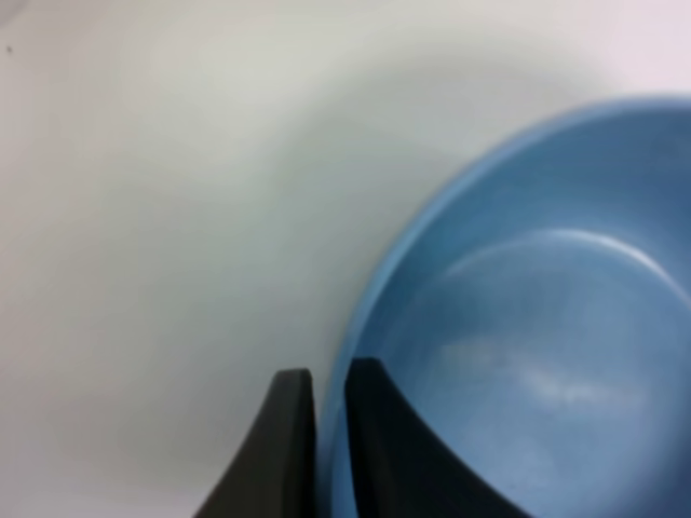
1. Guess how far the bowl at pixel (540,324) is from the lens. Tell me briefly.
About 15.6cm.
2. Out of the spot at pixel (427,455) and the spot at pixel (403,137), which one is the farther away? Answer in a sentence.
The farther one is the spot at pixel (403,137).
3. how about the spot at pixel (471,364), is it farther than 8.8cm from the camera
yes
